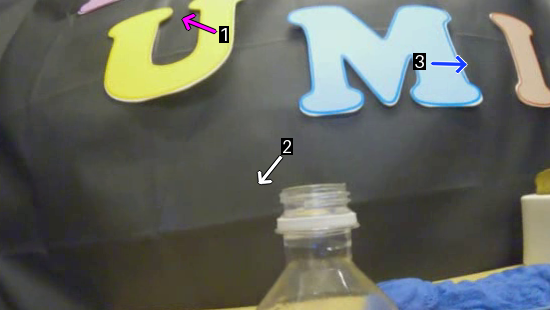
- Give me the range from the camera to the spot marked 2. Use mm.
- In this image, the depth of the spot marked 2 is roughly 617 mm.
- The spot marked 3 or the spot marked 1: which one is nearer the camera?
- Between the spot marked 3 and the spot marked 1, the lens is nearest to the spot marked 3.
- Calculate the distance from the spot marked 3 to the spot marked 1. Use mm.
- distance from the spot marked 3 to the spot marked 1 is roughly 687 mm
